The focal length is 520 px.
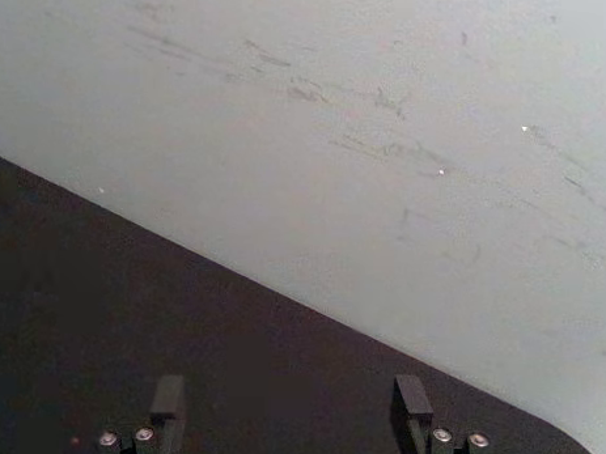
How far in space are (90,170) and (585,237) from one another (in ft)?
1.343

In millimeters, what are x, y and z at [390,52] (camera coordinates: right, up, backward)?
(62, 124, -371)

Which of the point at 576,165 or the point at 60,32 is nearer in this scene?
the point at 576,165

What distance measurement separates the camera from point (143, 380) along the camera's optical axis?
31.3 cm

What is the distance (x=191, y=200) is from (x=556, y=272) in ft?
0.978

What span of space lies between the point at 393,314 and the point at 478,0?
0.812ft

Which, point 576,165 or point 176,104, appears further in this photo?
point 176,104

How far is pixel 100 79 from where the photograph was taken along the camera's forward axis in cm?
42.5

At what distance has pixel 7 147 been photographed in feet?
1.536

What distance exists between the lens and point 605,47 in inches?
13.48

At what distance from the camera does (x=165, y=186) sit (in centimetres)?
44.7

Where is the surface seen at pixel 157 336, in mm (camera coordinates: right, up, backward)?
(-100, -75, -347)

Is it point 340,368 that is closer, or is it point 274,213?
point 340,368

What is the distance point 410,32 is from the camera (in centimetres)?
36.3

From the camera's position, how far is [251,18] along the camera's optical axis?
382mm

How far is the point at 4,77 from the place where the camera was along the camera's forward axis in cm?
44.4

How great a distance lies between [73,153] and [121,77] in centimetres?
8.8

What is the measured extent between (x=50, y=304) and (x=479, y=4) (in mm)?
348

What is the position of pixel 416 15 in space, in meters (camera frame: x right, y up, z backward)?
(0.077, 0.145, -0.358)

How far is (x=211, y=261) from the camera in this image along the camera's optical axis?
0.445m

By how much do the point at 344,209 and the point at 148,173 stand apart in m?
0.175
